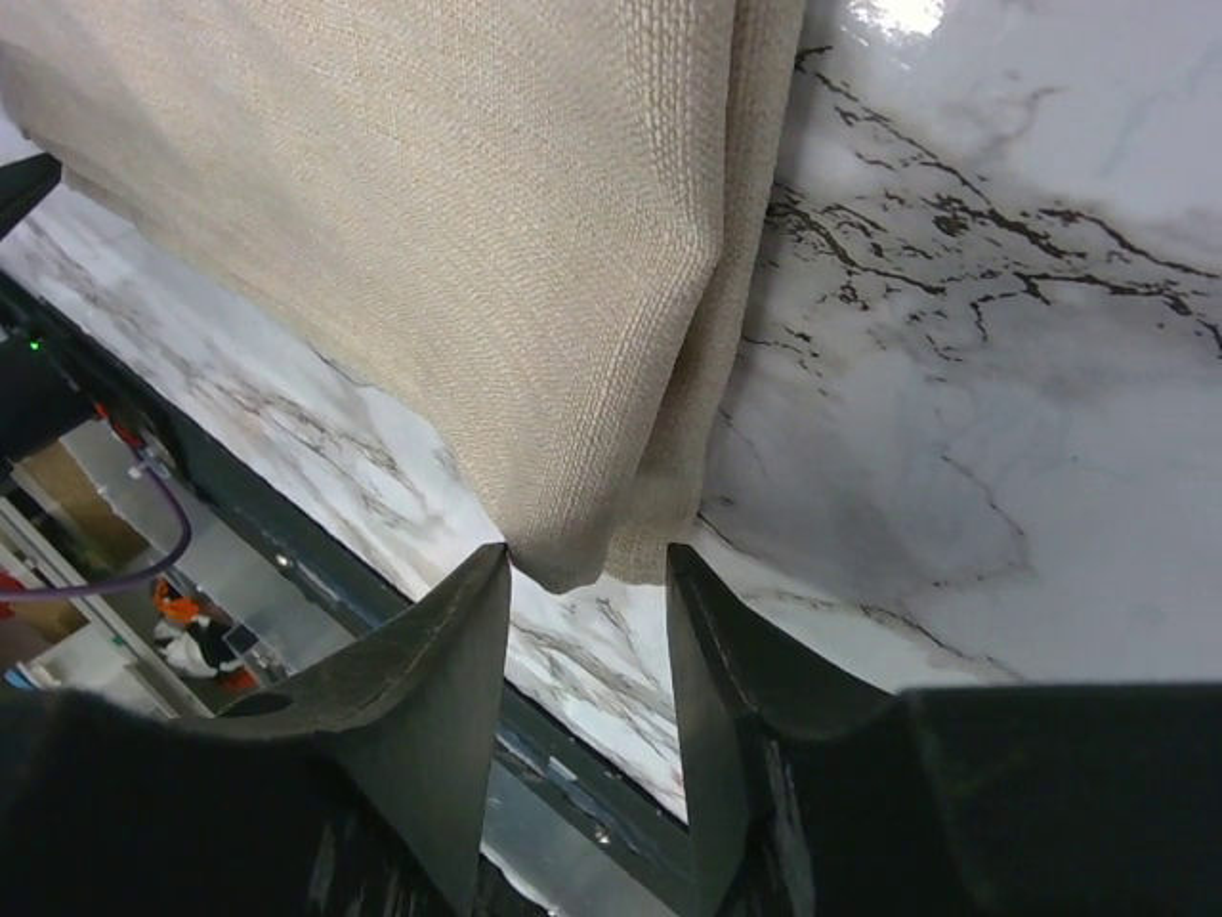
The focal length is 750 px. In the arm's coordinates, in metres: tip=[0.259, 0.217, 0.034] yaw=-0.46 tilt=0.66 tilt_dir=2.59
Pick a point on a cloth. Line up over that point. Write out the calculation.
Cloth: pixel (499, 201)
Where the gripper would land: (595, 551)
Offset right in the picture ≈ -0.026 m
Offset up in the picture ≈ 0.062 m
Picture right, in the arm's axes = (cos(yaw), sin(yaw)) = (cos(-0.46), sin(-0.46)) = (0.896, -0.444)
Picture up, in the arm's axes = (-sin(yaw), cos(yaw)) = (0.444, 0.896)
Move = offset right × picture right + offset up × picture up = -0.026 × (0.896, -0.444) + 0.062 × (0.444, 0.896) = (0.004, 0.067) m
Goal = tip + move = (0.259, 0.217) + (0.004, 0.067) = (0.263, 0.284) m
Distance to move = √(0.004² + 0.067²) = 0.067 m
Lined up already (within 0.02 m)? 0.067 ≥ 0.02, so no
